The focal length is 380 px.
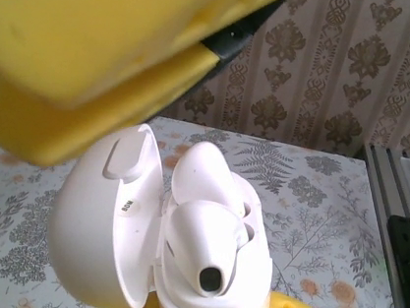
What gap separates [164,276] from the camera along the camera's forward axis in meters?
0.062

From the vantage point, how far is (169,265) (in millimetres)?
62

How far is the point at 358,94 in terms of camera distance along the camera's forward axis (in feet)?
2.214

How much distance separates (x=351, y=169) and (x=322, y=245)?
0.206 m

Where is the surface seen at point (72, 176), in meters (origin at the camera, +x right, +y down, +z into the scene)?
(-0.022, 0.004, 0.064)

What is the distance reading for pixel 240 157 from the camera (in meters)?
0.630

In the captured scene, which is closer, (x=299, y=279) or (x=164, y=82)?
(x=164, y=82)

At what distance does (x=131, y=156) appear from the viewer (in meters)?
0.066

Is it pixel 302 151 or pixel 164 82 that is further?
pixel 302 151

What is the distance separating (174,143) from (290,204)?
0.720 ft

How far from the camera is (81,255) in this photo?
0.055 metres

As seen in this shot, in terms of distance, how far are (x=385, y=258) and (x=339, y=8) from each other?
389 millimetres

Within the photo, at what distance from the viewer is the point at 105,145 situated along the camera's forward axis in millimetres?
70

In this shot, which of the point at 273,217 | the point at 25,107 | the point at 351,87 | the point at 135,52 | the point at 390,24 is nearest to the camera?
the point at 135,52

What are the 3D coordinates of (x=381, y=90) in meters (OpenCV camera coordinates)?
(0.305, -0.110, 0.661)

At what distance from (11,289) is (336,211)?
42.0 cm

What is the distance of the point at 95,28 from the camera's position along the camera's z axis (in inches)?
2.02
